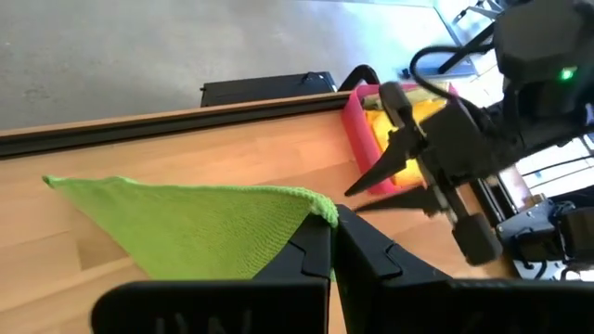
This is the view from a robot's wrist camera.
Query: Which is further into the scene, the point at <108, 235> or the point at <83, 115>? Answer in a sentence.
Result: Out of the point at <108, 235> and the point at <83, 115>, the one further from the camera is the point at <83, 115>.
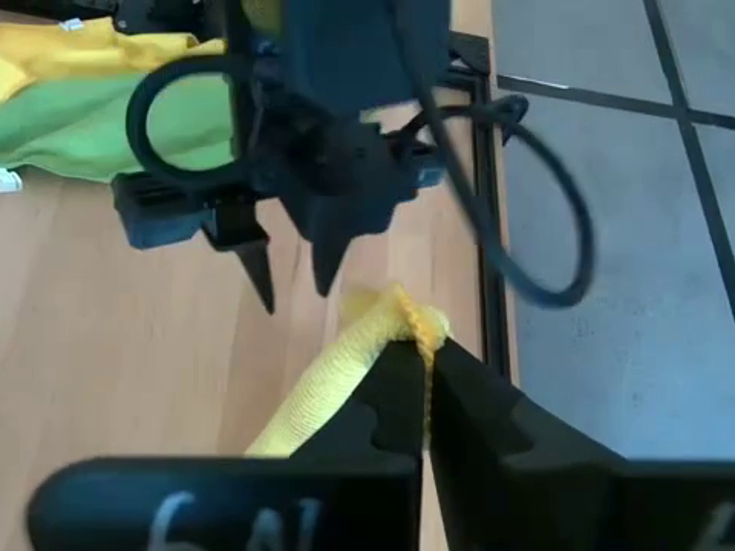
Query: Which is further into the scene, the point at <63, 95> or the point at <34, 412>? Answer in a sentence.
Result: Out of the point at <63, 95> and the point at <34, 412>, the one further from the camera is the point at <63, 95>.
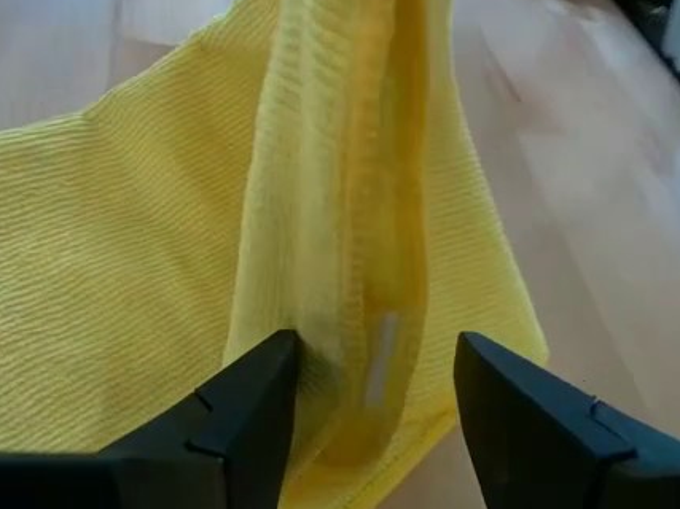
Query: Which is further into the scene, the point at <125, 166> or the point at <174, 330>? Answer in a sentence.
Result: Out of the point at <125, 166> and the point at <174, 330>, the one further from the camera is the point at <125, 166>.
